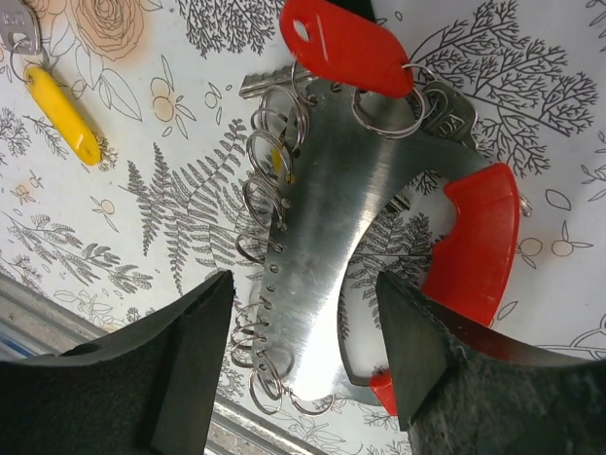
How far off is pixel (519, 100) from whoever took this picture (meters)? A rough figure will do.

0.11 m

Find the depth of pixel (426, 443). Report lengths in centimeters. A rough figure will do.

9 cm

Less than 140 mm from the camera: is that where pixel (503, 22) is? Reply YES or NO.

YES

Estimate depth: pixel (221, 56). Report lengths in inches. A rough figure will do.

6 in

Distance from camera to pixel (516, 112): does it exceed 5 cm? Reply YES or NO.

YES

